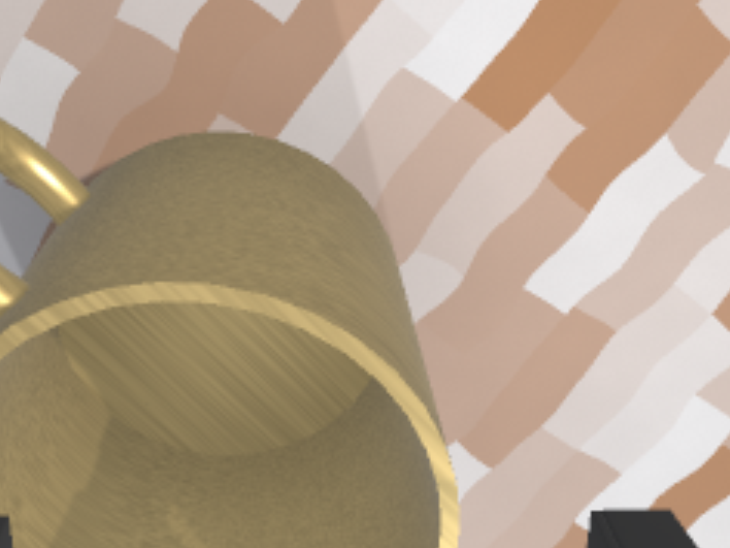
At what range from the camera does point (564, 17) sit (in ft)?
0.701

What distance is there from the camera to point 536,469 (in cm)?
25.9

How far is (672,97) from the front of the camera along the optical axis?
22.3 centimetres

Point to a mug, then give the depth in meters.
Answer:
(180,431), 0.243 meters

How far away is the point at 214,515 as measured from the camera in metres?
0.223

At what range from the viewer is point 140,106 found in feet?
0.704

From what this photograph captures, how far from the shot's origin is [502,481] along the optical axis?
0.854 feet

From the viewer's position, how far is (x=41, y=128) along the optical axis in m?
0.215

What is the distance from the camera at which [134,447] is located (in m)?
0.236
